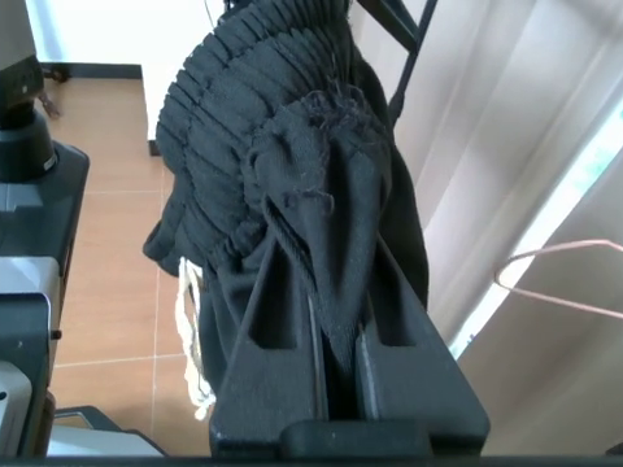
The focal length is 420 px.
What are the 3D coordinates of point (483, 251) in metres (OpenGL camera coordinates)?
(0.410, -0.043, -1.017)

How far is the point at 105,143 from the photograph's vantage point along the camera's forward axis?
6.794 ft

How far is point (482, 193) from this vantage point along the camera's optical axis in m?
1.010

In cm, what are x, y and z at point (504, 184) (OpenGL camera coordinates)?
(42.7, 10.8, -94.5)

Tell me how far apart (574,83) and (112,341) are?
4.534 feet

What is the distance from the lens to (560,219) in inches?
30.54

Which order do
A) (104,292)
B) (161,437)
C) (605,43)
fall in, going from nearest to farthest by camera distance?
(605,43), (161,437), (104,292)

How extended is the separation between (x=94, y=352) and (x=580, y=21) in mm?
1464

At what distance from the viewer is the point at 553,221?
0.795m

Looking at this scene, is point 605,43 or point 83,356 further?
point 83,356

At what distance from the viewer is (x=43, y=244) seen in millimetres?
468

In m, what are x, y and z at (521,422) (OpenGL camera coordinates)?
(0.443, -0.401, -0.894)

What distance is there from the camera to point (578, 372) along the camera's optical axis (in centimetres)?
75.4

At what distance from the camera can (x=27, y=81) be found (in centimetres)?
44.3

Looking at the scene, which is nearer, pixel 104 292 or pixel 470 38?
pixel 470 38

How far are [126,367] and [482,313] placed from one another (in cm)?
103.6

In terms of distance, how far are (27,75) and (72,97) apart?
2.269m

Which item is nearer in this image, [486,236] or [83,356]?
[486,236]

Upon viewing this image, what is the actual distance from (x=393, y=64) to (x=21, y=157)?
1165mm

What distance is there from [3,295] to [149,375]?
93.5cm

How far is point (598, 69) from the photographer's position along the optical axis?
695mm

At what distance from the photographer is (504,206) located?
3.113 ft

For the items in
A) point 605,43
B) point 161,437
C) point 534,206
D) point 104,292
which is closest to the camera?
point 605,43
